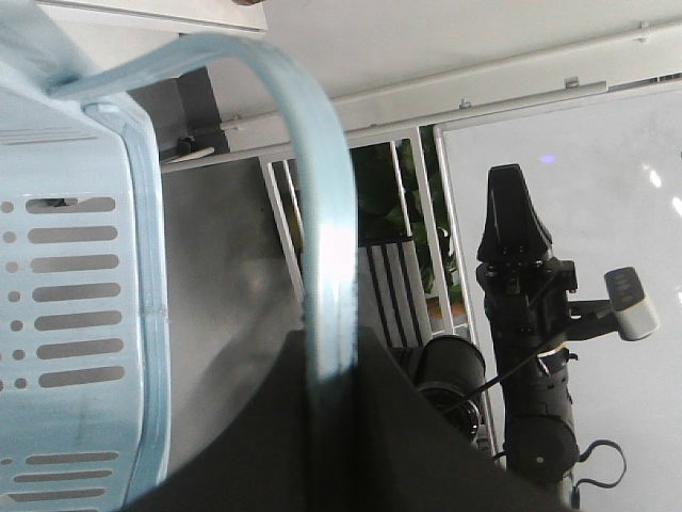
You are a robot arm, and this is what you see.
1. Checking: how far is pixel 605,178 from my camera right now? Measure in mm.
The camera is 1014 millimetres from pixel 605,178.
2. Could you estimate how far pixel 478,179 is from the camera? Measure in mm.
It's roughly 1088 millimetres from the lens.
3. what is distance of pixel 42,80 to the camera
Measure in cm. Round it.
The camera is 19 centimetres from pixel 42,80.
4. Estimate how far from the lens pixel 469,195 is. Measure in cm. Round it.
Close to 110 centimetres.
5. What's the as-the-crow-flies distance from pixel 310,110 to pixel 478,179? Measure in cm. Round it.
Estimated: 105 centimetres.
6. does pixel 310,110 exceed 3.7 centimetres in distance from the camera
Yes
